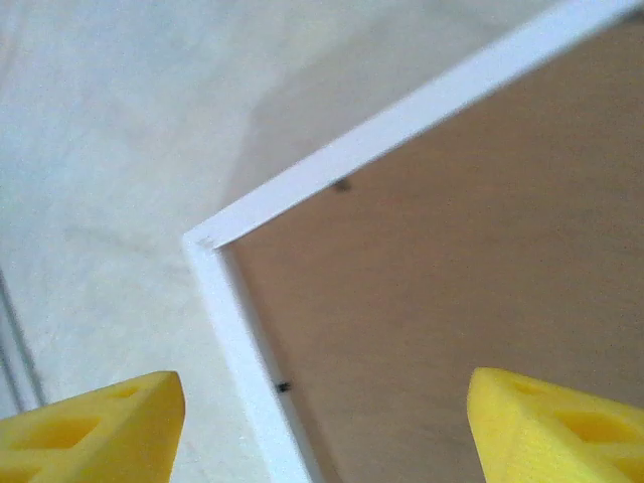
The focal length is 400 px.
<question>depth of the spot at pixel column 498, row 407
a) 2.0 inches b) 3.1 inches</question>
<answer>b</answer>
<question>What's the z-distance of the spot at pixel column 285, row 51 from the camera?
a) 9.6 inches b) 15.5 inches c) 5.9 inches</question>
<answer>a</answer>
<question>The spot at pixel column 191, row 99 — depth?
a) 10.4 inches b) 7.1 inches</question>
<answer>a</answer>
